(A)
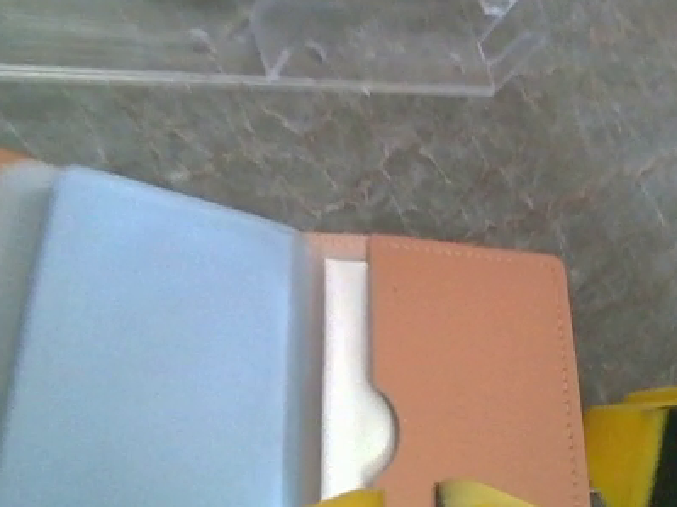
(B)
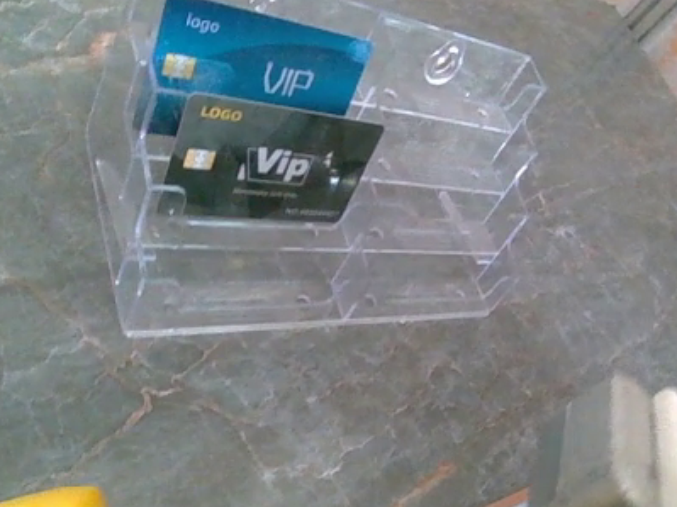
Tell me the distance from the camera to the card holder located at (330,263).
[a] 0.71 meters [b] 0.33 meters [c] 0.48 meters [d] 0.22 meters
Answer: [b]
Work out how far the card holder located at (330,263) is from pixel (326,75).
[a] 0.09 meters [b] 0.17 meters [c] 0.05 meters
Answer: [a]
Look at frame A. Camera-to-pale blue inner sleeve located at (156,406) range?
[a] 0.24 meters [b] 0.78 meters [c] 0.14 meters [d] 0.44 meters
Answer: [c]
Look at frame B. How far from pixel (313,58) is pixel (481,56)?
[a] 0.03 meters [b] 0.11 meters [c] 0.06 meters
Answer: [b]
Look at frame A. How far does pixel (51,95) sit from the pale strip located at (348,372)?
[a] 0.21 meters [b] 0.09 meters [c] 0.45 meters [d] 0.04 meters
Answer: [b]
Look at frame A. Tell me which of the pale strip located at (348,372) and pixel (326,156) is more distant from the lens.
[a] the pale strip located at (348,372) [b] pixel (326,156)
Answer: [b]
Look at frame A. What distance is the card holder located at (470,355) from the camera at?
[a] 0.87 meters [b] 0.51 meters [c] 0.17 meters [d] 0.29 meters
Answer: [c]
